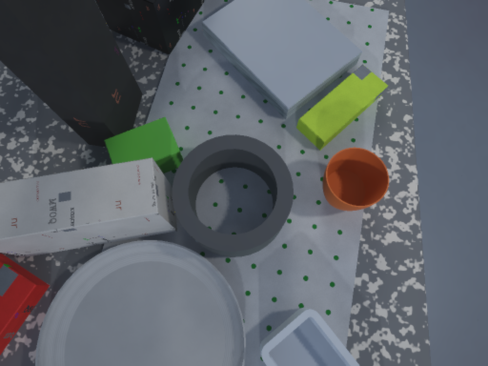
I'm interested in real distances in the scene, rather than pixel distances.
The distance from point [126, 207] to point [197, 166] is 2.9 inches.
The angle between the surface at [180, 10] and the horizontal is 90°.
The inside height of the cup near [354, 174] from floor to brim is 1.6 inches.
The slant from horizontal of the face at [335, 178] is 1°.
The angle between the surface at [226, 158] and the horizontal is 90°.
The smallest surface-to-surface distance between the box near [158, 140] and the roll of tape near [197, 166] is 0.5 inches.
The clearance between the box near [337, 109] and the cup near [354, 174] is 0.9 inches.
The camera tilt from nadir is 17°.
